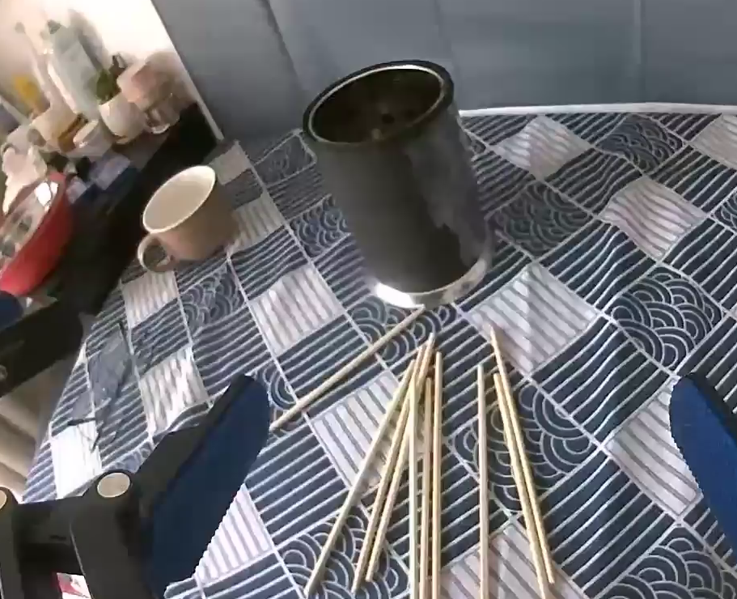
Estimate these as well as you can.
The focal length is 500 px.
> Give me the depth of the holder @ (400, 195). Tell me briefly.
Estimated at 0.326 meters.
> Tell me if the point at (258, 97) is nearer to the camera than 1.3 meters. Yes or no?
Yes.
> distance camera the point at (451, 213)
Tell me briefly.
Approximately 0.352 meters.
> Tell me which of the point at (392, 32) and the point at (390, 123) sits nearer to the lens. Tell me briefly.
The nearer one is the point at (390, 123).
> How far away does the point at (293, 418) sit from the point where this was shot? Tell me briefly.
0.390 meters or so.
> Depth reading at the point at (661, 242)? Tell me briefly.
0.364 meters or so.
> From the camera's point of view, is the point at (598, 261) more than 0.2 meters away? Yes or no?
Yes.
